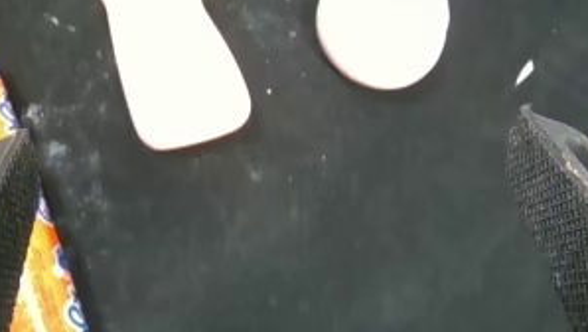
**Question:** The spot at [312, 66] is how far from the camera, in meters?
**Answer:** approx. 0.338 meters

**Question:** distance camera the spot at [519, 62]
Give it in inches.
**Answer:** approx. 15.2 inches

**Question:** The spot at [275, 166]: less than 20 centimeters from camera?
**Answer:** no

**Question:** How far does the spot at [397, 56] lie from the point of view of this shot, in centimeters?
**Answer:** approx. 32.7 centimeters

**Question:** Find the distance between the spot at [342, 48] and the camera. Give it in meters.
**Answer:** approx. 0.325 meters

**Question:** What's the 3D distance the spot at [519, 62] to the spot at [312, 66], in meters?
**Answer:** approx. 0.130 meters

